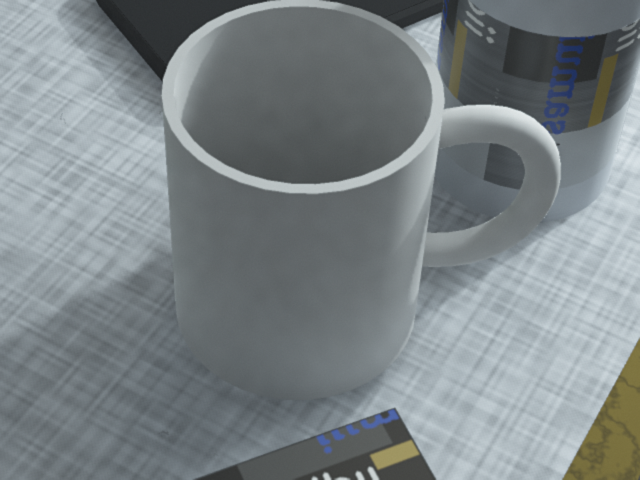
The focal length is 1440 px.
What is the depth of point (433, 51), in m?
0.506
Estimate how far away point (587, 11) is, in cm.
39.0
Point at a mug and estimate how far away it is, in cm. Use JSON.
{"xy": [325, 248], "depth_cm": 35.8}
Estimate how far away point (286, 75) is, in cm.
40.6
